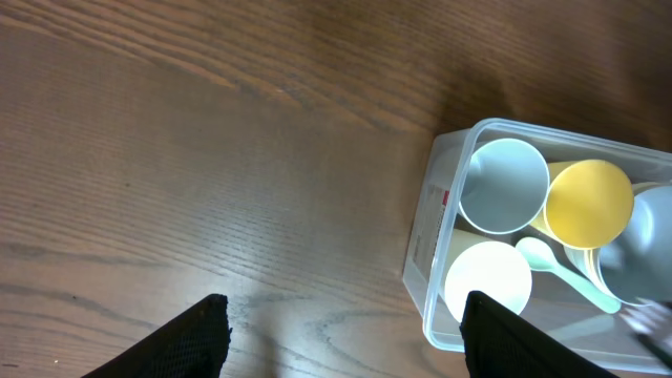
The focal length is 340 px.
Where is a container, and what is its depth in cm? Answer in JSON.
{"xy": [591, 331], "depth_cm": 37.9}
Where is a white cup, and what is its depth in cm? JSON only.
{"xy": [505, 192], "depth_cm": 31.0}
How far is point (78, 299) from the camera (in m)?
0.327
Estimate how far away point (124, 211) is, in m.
0.320
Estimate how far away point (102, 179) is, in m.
0.313
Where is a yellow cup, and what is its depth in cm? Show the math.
Position in the image: (582, 218)
Opposite edges: (573, 248), (598, 160)
Span in the image = sqrt((598 - 573)^2 + (248 - 160)^2) = 91 px
Actual span ≈ 7.5 cm
Depth = focal length * actual span / span in the image = 340 * 7.5 / 91 = 28.0 cm
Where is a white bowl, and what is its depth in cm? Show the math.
Position in the image: (490, 271)
Opposite edges: (445, 285), (531, 273)
Span in the image = sqrt((531 - 445)^2 + (285 - 273)^2) = 87 px
Actual span ≈ 7.2 cm
Depth = focal length * actual span / span in the image = 340 * 7.2 / 87 = 28.1 cm
